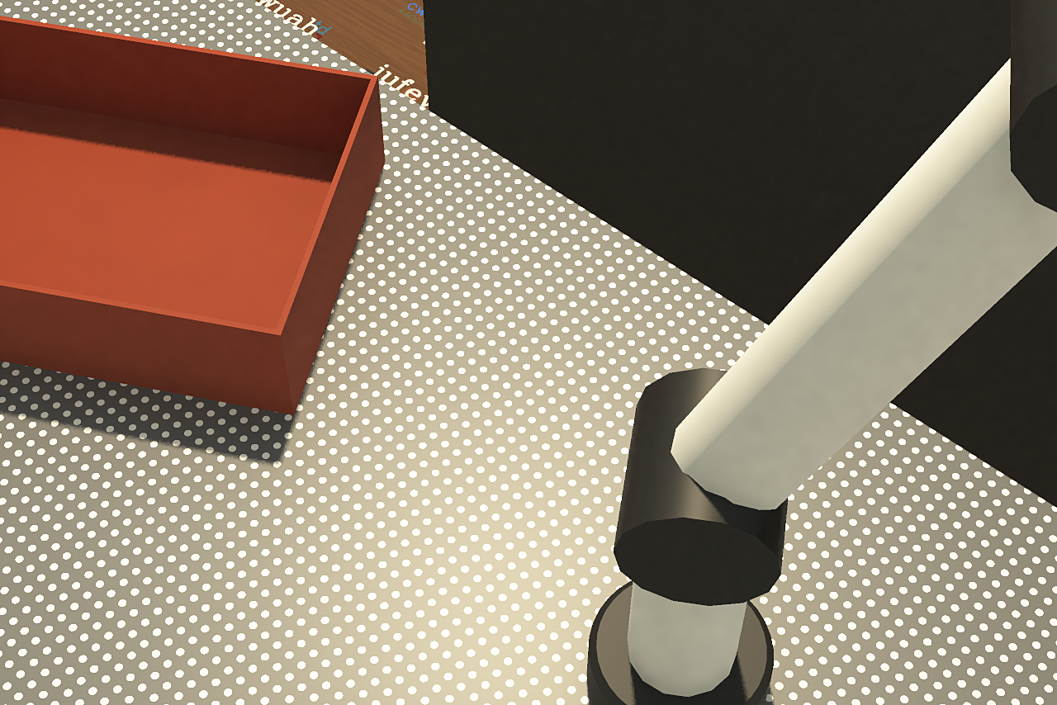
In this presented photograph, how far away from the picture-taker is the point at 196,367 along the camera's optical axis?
1037 mm

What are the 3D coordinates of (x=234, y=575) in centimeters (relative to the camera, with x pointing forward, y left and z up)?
(99.1, 16.0, -12.1)

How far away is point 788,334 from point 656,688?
0.912ft

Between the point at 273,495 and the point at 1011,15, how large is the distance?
0.56 metres

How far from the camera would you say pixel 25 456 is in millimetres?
1037

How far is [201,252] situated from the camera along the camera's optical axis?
112.4cm

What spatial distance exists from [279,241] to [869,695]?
1.478 feet

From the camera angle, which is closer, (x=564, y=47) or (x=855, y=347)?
(x=855, y=347)

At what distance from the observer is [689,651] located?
2.865 feet

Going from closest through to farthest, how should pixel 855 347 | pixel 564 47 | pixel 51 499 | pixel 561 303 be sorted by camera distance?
pixel 855 347 → pixel 51 499 → pixel 561 303 → pixel 564 47

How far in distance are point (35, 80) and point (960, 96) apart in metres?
0.68

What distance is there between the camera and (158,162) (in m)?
1.17

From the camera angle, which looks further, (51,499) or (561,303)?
(561,303)

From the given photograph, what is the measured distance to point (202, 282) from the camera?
3.639 feet

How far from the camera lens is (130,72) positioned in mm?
1153

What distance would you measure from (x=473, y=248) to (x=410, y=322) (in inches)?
2.69

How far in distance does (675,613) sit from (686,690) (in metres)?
0.08

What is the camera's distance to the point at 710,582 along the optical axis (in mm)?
795

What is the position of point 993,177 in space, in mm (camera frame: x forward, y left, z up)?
(595, -152, 57)

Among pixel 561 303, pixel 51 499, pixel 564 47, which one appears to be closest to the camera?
pixel 51 499

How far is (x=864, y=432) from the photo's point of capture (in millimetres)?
1049

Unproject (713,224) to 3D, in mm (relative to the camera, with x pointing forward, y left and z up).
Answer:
(1702, -172, 119)

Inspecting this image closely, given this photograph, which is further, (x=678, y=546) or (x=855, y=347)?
(x=678, y=546)
